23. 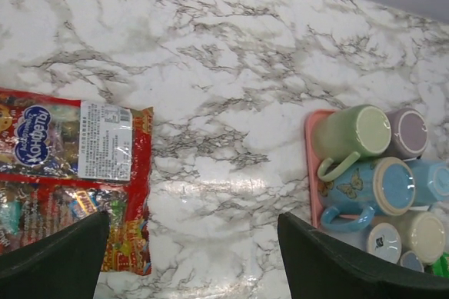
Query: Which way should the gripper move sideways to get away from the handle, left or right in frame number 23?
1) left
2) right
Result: 1
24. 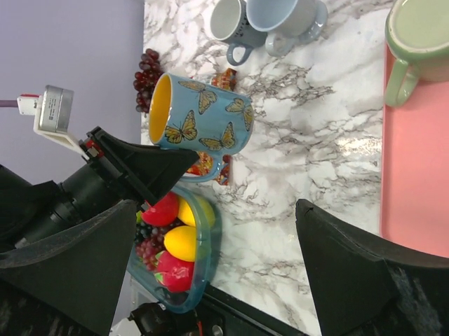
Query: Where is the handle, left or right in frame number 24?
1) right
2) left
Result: 1
